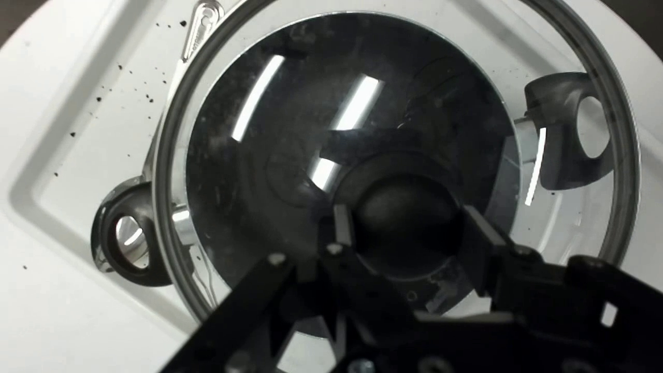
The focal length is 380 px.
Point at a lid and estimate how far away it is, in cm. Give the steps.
Location: (387, 108)
Edge pixels: (155, 161), (637, 151)
Apparent span = sqrt((637 - 155)^2 + (161 - 151)^2) = 482 px
Physical span: about 25.4 cm
Distance = focal length * physical span / apparent span = 380 * 25.4 / 482 = 20.0 cm
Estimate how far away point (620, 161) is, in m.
0.201
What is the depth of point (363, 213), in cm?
16.3
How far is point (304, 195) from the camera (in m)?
0.208
